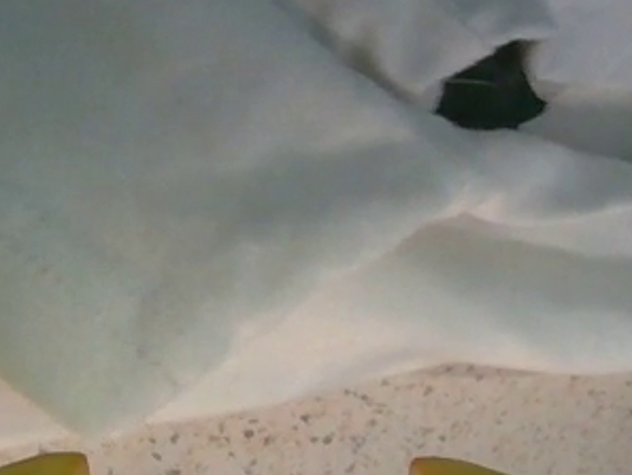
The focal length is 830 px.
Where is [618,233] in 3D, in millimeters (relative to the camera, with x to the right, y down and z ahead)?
(88, -2, 253)

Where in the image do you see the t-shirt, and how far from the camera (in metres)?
(47,177), 0.131 metres

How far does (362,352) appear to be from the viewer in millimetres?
189

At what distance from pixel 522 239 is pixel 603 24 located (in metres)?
0.058

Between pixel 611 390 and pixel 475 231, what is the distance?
12.1cm

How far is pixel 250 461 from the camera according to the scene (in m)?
0.194

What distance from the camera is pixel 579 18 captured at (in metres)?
0.204

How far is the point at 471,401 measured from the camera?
9.59 inches

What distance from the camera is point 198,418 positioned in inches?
6.96

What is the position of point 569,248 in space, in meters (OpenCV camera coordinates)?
(0.071, 0.003, 0.241)

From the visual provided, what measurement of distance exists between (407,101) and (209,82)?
0.049 meters

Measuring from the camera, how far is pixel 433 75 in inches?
7.08

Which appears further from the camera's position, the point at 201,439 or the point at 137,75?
the point at 201,439

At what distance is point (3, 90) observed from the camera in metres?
0.122

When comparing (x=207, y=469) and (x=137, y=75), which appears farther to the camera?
(x=207, y=469)

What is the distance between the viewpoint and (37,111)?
12.7 cm

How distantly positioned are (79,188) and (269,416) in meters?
0.080
